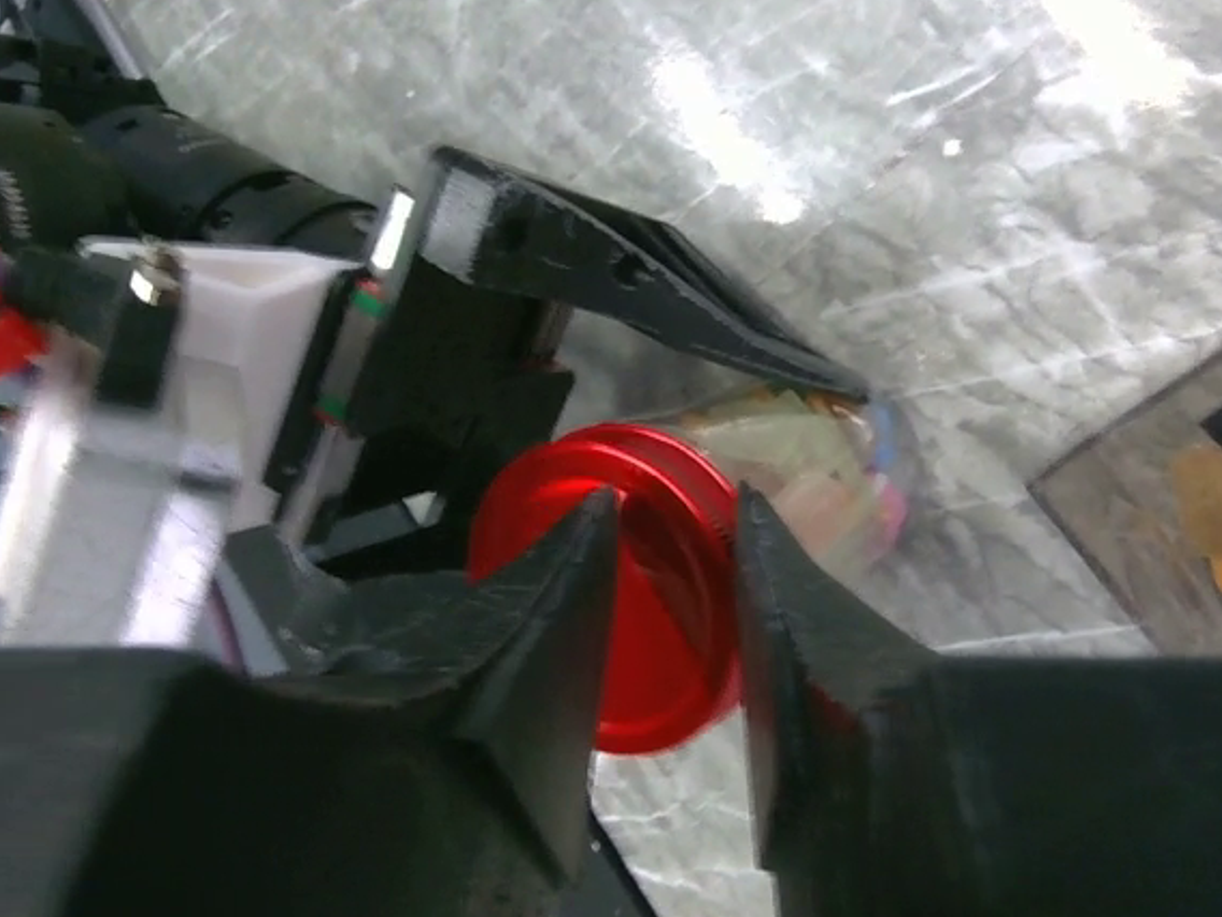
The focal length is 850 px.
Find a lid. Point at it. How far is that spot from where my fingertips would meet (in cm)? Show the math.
Where the fingertips would meet: pixel (671, 508), depth ≈ 14.9 cm
Lid: pixel (646, 625), depth ≈ 15.7 cm
Ahead = object depth - fingertip depth = 15.7 - 14.9 = 0.8 cm
Right of the fingertips ≈ -0.5 cm
Down from the fingertips ≈ 2.3 cm
Straight-line distance = √(ahead² + right² + down²) = √(0.8² + (-0.5)² + 2.3²) = 2.5 cm
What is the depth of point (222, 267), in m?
0.149
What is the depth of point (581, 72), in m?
0.287
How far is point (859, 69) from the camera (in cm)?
24.2
